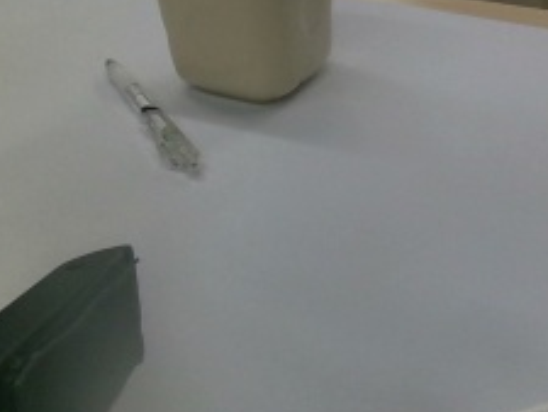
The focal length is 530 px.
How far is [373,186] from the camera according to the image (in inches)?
9.60

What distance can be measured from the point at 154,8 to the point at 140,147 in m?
0.218

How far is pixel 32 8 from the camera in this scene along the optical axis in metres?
0.475

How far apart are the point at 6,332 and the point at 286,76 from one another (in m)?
0.252

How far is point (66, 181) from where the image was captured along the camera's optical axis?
268 mm

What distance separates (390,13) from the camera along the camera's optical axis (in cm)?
41.4

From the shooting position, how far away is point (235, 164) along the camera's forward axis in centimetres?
26.8

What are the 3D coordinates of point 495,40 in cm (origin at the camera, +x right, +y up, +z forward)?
(15.6, 11.7, 36.3)

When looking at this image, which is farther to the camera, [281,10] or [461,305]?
[281,10]

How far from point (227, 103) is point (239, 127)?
30mm

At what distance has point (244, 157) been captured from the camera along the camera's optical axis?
0.893ft

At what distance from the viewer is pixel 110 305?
0.267ft

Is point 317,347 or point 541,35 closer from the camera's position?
point 317,347

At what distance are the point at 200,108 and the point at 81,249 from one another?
4.75 inches

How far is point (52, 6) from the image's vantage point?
480 mm

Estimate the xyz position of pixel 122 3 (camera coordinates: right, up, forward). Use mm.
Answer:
(-126, 171, 473)

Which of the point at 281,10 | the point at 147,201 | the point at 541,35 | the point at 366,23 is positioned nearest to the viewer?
the point at 147,201

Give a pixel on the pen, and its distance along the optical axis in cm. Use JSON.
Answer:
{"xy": [152, 115], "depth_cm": 30.0}
